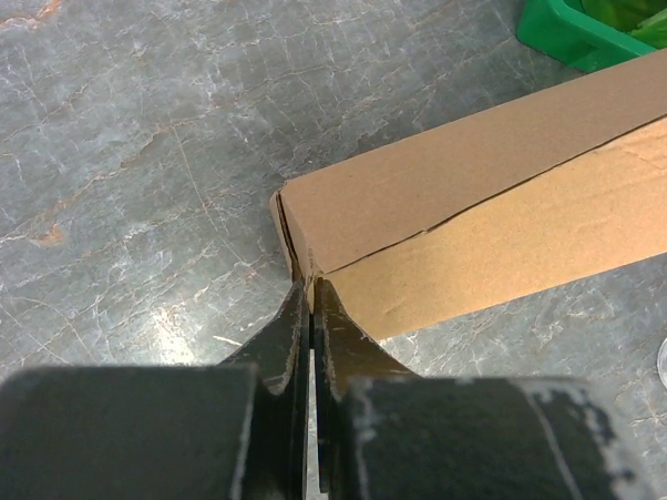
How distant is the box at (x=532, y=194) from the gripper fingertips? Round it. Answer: 0.09 m
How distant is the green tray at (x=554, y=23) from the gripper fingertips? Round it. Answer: 0.31 m
